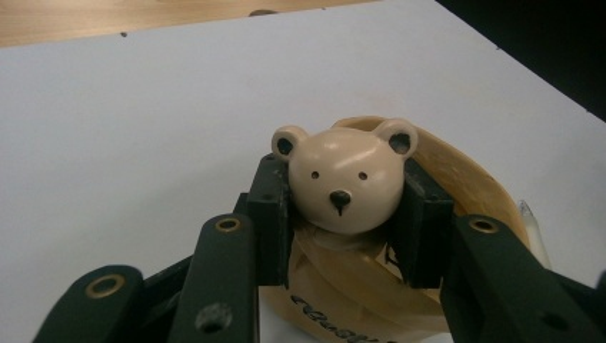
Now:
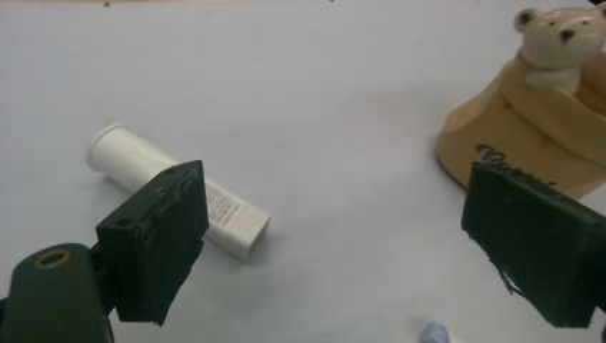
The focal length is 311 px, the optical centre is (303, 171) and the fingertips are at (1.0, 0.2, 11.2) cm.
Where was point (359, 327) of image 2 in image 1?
out of view
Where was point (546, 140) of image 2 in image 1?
[366, 312]
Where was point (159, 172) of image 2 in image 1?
out of view
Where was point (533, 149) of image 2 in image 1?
[354, 317]
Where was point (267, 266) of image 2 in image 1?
out of view
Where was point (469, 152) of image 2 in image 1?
[286, 300]
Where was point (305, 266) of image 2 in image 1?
out of view
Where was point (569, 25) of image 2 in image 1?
[341, 179]
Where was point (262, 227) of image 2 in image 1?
out of view
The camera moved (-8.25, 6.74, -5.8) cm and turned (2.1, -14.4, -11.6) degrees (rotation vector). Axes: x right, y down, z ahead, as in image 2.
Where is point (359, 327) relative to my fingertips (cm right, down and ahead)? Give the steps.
Match in image 1: out of view, so can't triangulate
Depth by eye ≈ 13.8 cm
Right of the camera = (x − centre x) × depth / focal length = (359 − 303) × 13.8 / 311 = 2.5 cm
Down from the camera = (y − centre y) × depth / focal length = (327 − 171) × 13.8 / 311 = 6.9 cm
Offset = (right, down, depth) − fingertips = (2.5, 6.9, 13.8) − (1.0, 0.2, 11.2) = (1.5, 6.7, 2.6) cm
Between the fingers? no
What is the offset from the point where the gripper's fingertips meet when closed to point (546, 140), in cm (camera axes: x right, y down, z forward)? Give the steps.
Match in image 1: (366, 312)
Lens distortion: small
With the camera's turn undone = (366, 312) rotated by (-2.1, 14.4, 11.6) degrees = (420, 357)
Disparity in y = 357 − 140 = 217 px
Pixels from centre = 357 − 171 = 186 px
Depth = (focal length × move down − pixels from centre × move ahead) / disparity = (311 × 6.74 − 186 × (-5.8)) / 217 = (2096.14 − (-1078.8)) / 217 = 3174.94 / 217 = 14.6 cm
Right of the camera = (x − centre x) × depth / focal length = (546 − 303) × 14.6 / 311 = 11.4 cm
Down from the camera = (y − centre y) × depth / focal length = (140 − 171) × 14.6 / 311 = -1.5 cm
Offset = (right, down, depth) − fingertips = (11.4, -1.5, 14.6) − (1.0, 0.2, 11.2) = (10.4, -1.7, 3.4) cm
Between the fingers? no
